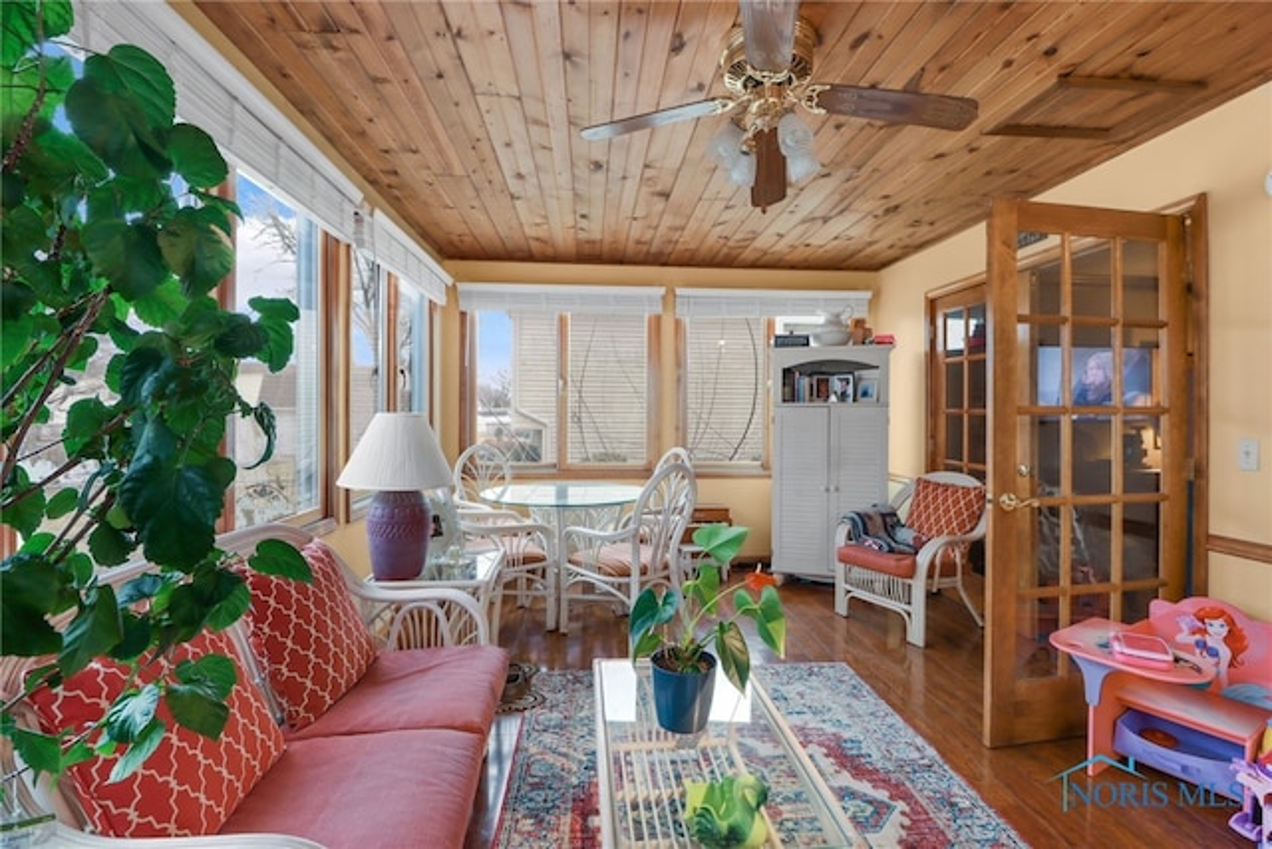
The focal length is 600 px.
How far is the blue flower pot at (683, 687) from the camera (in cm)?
155.4
